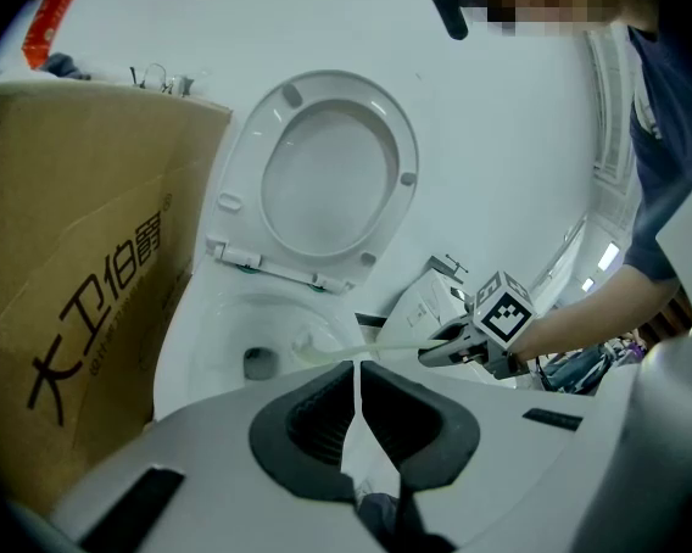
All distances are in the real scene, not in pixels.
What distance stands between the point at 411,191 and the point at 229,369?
54.3cm

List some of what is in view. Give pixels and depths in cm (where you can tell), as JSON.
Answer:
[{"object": "brush", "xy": [341, 351]}, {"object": "bowl", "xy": [224, 334], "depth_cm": 33.2}]

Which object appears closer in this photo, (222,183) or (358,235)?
(222,183)

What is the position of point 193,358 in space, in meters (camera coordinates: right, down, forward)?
(-0.208, 0.113, 0.199)

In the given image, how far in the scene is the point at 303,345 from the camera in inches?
17.24

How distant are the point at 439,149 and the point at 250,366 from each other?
3.047 feet

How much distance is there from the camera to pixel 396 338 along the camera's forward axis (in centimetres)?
90.8

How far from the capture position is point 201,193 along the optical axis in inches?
16.08

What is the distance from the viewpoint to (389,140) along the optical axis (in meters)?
0.30

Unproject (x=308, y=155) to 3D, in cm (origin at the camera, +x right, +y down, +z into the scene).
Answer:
(-6.7, -21.3, 28.5)

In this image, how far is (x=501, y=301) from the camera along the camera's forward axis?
0.19 metres

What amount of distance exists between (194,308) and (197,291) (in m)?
0.04

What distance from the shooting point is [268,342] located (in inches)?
17.22

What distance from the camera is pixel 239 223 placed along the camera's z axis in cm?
29.6

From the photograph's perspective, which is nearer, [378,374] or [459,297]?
[378,374]

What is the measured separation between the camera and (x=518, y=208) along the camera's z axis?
0.79 m

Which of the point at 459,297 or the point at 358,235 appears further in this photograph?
the point at 459,297

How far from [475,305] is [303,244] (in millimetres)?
328
